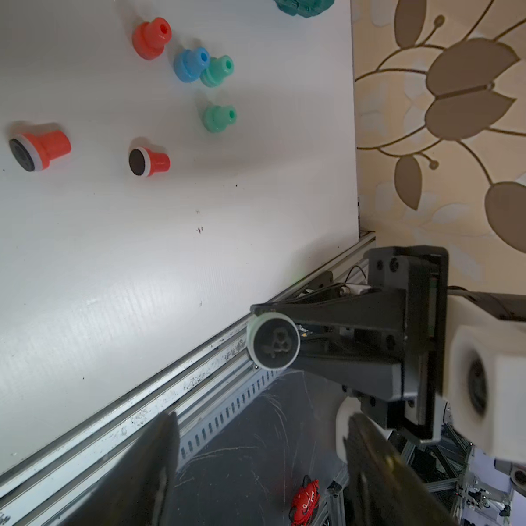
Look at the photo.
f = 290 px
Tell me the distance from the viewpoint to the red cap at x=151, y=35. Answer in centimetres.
26.6 cm

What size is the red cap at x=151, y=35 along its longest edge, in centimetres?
4.0 cm

